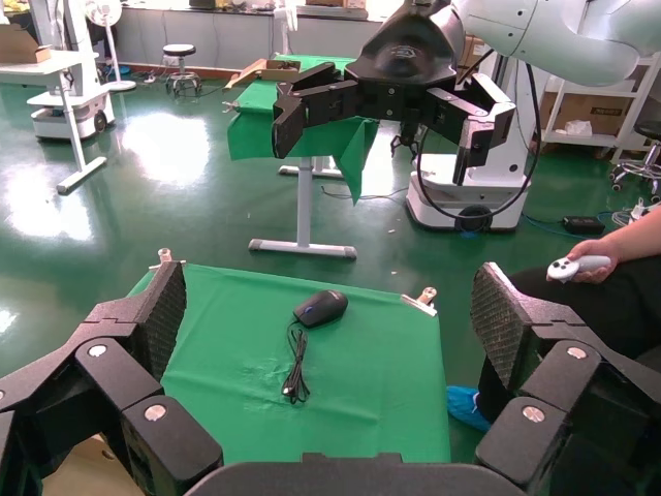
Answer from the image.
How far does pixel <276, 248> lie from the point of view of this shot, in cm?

The camera is 205.9cm from pixel <276, 248>.

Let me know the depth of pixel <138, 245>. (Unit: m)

Approximately 2.068m.

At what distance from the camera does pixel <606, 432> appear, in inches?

Roughly 4.0in.

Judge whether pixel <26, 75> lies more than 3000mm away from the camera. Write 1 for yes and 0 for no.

0

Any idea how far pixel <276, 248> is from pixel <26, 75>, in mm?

1505mm

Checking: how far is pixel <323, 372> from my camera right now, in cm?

Roughly 72.1cm.

